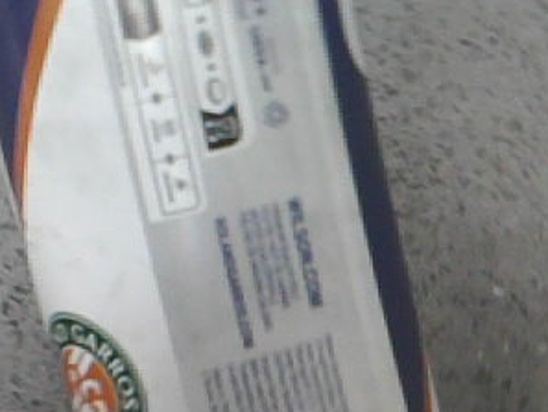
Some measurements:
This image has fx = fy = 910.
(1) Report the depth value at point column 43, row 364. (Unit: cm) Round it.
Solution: 22 centimetres
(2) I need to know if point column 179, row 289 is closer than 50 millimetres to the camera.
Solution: No
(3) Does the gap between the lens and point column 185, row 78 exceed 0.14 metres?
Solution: No
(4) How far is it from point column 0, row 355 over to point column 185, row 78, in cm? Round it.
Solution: 13 centimetres
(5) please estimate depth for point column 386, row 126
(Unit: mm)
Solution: 233 millimetres
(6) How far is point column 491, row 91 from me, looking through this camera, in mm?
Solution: 240 millimetres
